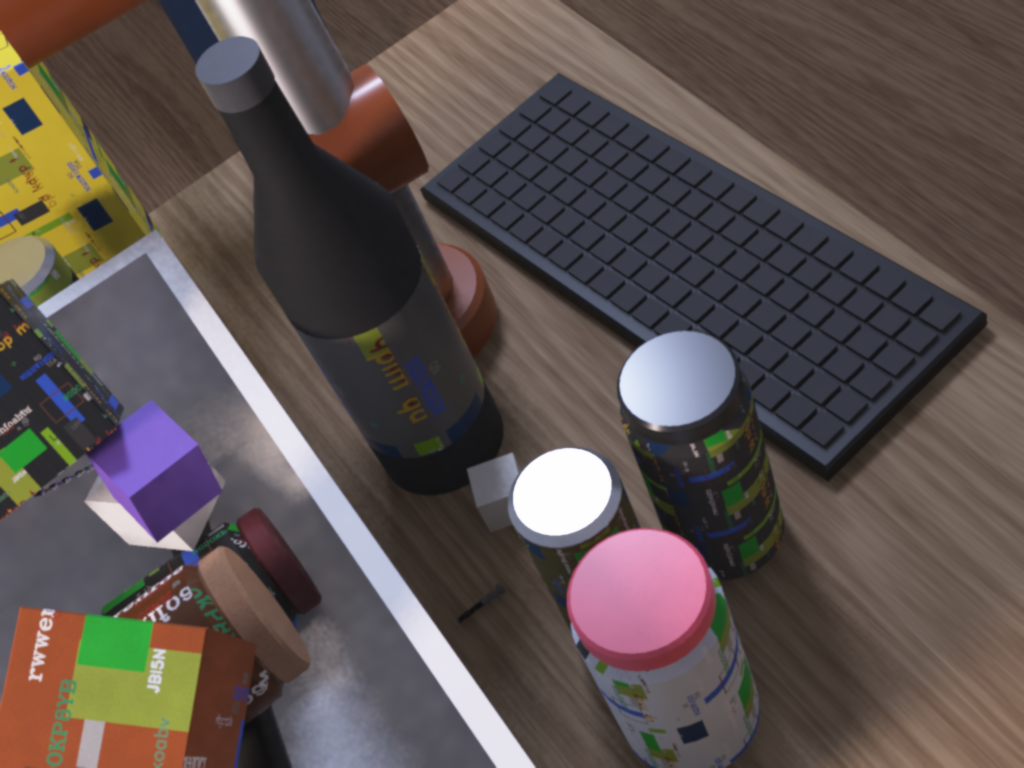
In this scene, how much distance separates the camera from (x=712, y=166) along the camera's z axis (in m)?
0.916

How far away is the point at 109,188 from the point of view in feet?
3.037

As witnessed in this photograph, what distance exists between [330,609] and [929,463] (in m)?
0.334

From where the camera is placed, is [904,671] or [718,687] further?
[904,671]

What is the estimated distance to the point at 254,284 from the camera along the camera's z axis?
98.9 centimetres

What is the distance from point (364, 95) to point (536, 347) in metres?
0.198

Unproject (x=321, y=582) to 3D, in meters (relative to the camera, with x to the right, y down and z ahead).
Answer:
(-0.108, 0.112, 0.827)

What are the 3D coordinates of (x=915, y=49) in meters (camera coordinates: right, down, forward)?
(0.595, -0.493, 2.156)

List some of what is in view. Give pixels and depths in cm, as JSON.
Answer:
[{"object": "keyboard", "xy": [707, 266], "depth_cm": 86.6}, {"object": "block", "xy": [494, 489], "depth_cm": 80.1}]

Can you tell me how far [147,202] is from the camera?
2.440 meters

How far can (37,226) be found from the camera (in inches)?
36.37

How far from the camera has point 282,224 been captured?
685 millimetres

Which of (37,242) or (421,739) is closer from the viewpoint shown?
(421,739)

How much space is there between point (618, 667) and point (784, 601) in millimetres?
160

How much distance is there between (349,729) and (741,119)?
157.5cm

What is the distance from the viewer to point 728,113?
218.6 cm

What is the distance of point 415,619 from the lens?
59.7cm

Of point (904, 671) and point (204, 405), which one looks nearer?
point (904, 671)
